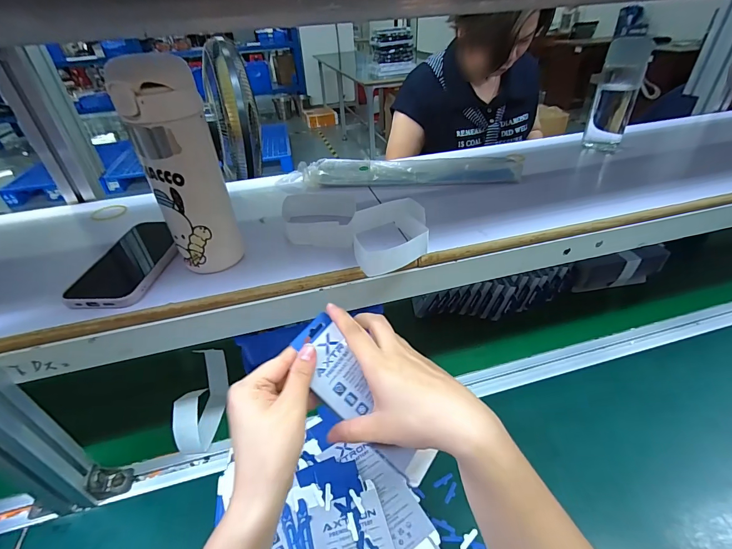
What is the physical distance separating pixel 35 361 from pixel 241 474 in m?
0.237

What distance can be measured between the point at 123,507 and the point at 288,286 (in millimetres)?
347

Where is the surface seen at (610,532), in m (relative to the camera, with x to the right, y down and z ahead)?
(0.259, 0.273, 0.380)

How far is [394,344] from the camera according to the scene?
31.7 centimetres

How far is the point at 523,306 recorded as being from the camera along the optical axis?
0.623 metres

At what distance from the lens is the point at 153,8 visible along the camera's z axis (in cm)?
21.8

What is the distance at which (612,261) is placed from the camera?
625 millimetres

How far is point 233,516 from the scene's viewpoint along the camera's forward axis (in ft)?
0.824

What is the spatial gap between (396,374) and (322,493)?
19.9 centimetres

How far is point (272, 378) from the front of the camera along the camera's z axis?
303mm

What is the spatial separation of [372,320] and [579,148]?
0.549 meters

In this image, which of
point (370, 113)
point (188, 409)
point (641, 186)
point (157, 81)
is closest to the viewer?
point (157, 81)

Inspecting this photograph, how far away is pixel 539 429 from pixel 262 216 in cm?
46.0

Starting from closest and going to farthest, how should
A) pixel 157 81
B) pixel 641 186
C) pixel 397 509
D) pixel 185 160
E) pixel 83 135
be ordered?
pixel 157 81 → pixel 185 160 → pixel 397 509 → pixel 83 135 → pixel 641 186

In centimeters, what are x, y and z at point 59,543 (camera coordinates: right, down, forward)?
(-33.3, 29.2, 39.0)

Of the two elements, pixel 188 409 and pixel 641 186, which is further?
pixel 641 186

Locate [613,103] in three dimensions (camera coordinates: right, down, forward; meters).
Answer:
(0.388, -0.268, 0.562)

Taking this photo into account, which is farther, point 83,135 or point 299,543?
point 83,135

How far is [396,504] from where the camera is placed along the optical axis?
1.282 feet

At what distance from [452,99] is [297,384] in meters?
0.899

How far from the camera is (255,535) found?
25.0cm

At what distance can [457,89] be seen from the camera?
94.6 cm
